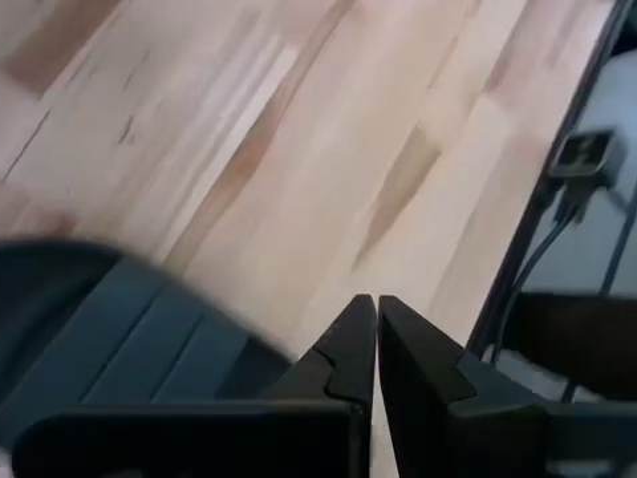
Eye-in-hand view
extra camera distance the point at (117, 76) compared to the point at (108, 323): 1.8 in
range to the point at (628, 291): 75.8 in
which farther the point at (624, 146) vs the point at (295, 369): the point at (624, 146)
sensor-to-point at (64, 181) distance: 8.5 in
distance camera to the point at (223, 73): 9.8 in
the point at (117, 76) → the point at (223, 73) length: 2.2 in
